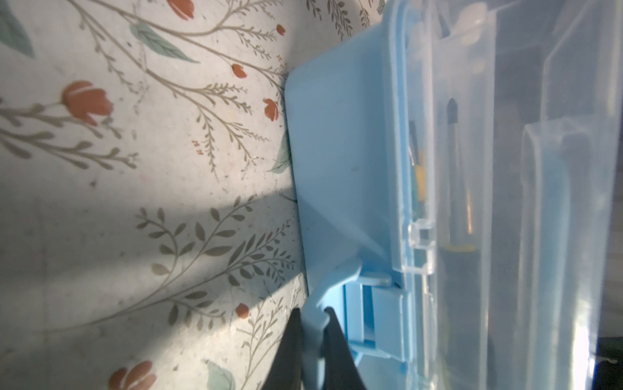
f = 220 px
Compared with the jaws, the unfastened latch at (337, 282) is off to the right.
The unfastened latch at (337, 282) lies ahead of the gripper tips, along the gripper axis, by 1 centimetre.
